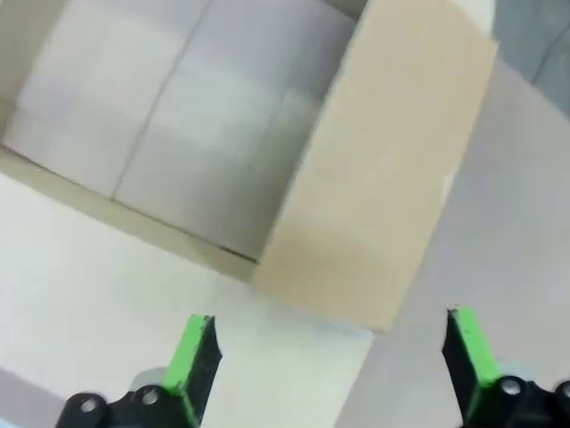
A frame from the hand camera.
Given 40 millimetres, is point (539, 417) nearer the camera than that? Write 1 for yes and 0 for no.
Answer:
0
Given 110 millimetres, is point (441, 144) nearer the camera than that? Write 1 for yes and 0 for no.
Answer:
0
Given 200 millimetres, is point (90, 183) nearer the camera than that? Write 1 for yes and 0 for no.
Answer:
0
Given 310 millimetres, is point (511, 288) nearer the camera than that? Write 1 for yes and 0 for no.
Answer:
0
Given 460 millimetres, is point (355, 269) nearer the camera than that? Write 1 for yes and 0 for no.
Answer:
1
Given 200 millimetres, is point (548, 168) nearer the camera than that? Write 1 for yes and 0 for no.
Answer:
0
